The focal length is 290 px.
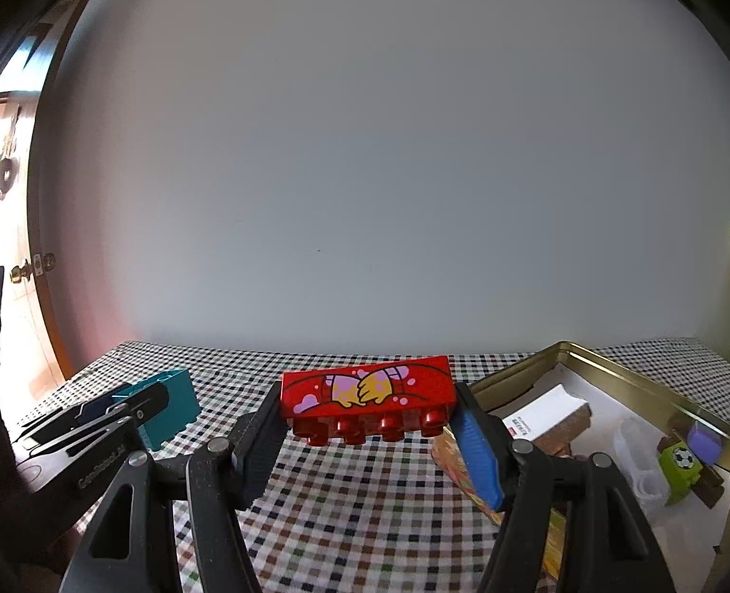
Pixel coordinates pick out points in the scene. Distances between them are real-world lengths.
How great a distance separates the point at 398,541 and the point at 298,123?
0.45m

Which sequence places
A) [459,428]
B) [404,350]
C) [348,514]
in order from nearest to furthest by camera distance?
[459,428], [348,514], [404,350]

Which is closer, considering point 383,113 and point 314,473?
point 314,473

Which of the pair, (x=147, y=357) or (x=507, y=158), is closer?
(x=507, y=158)

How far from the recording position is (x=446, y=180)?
1.103ft

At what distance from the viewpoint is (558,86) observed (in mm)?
271

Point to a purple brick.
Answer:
(705, 442)

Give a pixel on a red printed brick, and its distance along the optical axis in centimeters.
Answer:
(365,391), 10.0 centimeters

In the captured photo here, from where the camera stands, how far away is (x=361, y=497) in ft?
0.67

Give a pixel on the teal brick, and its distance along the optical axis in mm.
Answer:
(172, 408), 186 mm

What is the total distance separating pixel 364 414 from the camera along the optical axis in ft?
0.31

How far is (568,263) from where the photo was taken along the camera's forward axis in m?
0.34

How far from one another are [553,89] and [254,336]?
22.14 inches

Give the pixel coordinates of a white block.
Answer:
[550, 410]

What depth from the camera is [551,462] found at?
0.06 meters

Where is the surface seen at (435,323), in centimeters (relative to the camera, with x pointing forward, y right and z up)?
(38.7, 9.2, -3.5)

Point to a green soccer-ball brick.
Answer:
(680, 468)

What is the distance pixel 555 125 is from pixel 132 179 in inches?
26.10

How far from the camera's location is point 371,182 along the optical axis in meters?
0.35

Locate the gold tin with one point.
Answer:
[603,362]

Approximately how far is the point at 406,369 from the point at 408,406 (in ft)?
0.05

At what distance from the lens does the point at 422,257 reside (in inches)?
14.44

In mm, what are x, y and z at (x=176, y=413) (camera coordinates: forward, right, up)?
(188, -147, -89)
